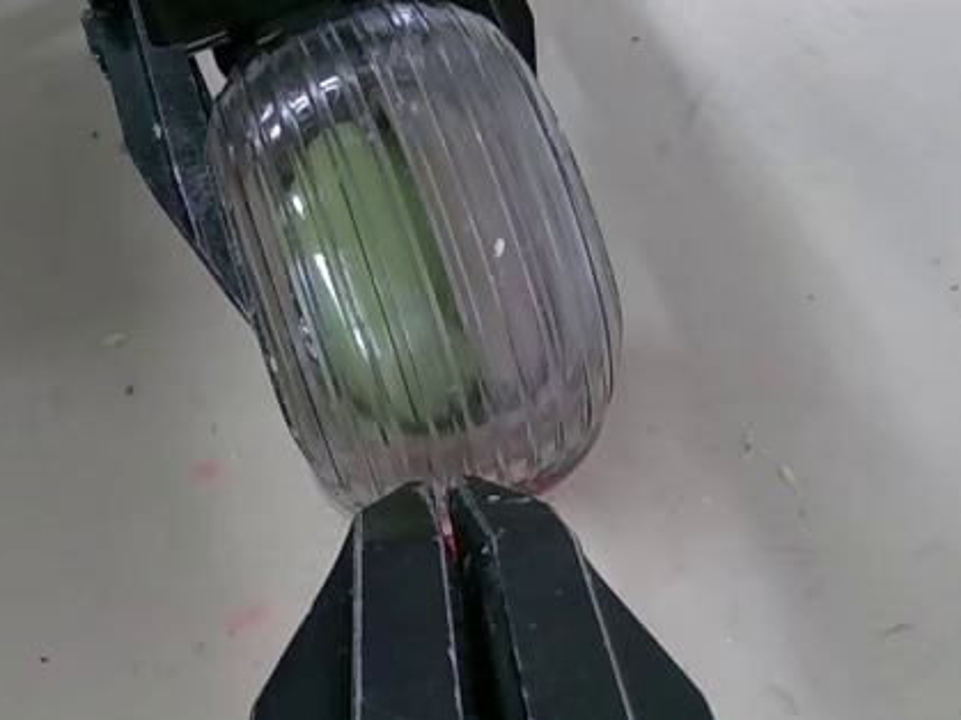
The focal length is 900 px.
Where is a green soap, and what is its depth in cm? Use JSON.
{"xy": [395, 349], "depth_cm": 12.4}
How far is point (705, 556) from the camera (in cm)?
18.8
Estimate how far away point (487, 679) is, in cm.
6.9
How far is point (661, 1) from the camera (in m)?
0.245
